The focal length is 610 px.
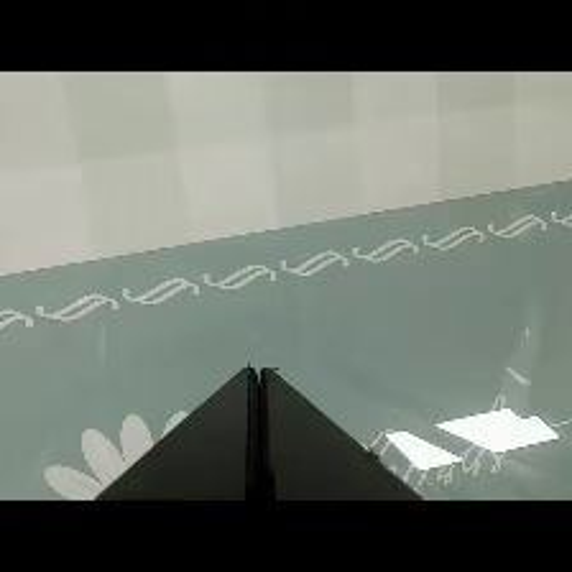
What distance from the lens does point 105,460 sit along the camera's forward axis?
0.898 ft

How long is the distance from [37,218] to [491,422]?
246 mm

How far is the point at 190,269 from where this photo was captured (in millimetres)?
264

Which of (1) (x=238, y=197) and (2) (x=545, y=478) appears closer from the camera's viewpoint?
(1) (x=238, y=197)

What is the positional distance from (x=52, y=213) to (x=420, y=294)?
0.171 metres

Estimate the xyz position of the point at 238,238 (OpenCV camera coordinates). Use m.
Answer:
(-0.012, -0.025, 0.266)

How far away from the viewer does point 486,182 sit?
0.291 metres

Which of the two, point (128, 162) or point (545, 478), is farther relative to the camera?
point (545, 478)

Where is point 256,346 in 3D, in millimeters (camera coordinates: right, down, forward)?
(-4, 23, 280)

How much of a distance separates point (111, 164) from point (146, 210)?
0.023 meters

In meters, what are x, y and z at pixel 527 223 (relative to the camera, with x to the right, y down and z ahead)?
(0.129, -0.036, 0.302)

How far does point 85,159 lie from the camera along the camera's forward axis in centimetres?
24.3

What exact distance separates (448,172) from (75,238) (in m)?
0.169

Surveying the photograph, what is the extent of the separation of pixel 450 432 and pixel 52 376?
0.200m

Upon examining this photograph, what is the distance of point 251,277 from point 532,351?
158mm

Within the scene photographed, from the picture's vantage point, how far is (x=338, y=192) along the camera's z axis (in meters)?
0.273

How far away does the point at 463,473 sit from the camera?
328mm

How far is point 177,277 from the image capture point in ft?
0.863

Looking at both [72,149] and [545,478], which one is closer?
[72,149]

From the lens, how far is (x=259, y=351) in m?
0.281

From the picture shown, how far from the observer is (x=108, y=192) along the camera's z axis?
248 millimetres
